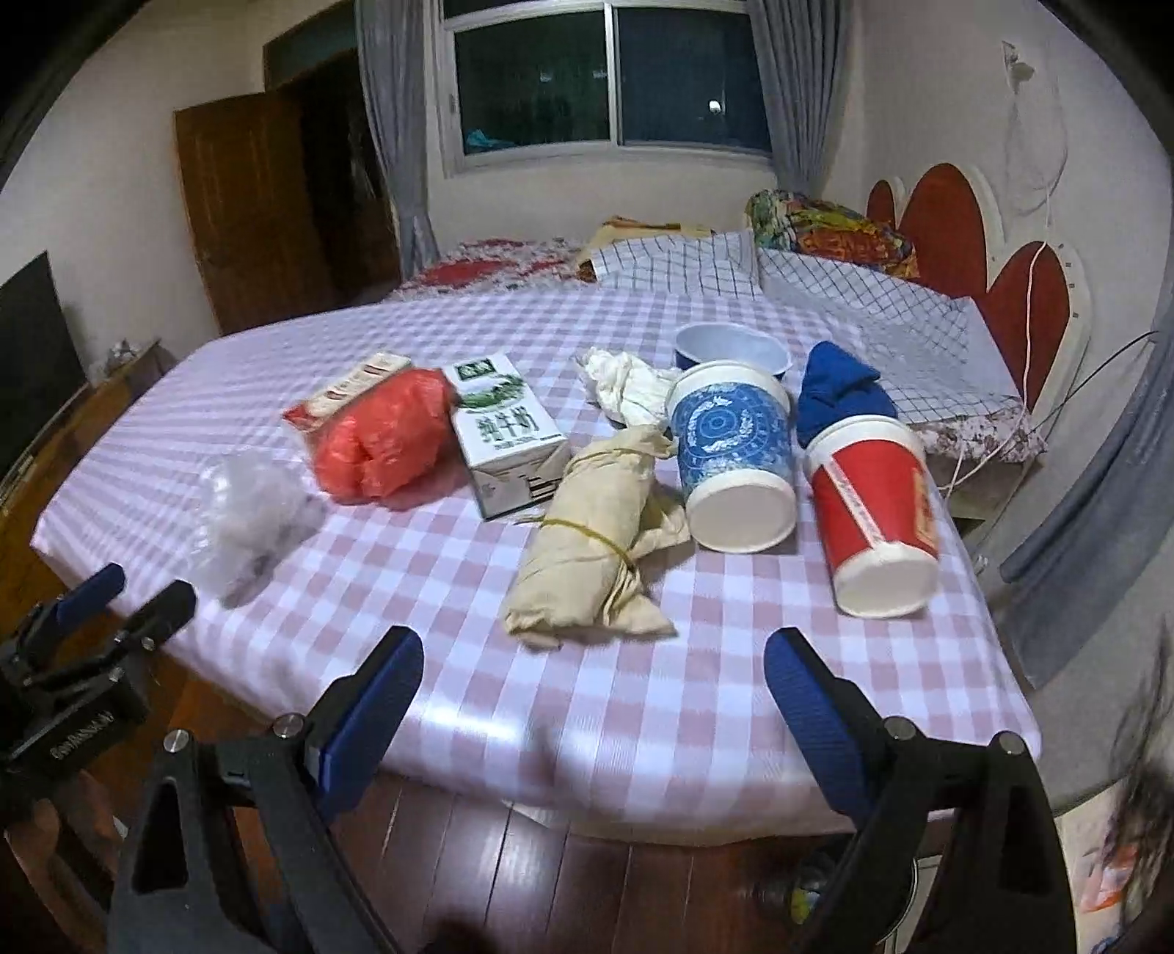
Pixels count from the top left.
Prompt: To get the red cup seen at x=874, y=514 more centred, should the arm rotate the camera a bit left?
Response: no

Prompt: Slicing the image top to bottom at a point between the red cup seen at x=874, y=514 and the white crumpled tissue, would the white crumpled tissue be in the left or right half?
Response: left

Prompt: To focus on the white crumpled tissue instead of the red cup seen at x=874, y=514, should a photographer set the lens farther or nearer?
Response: farther

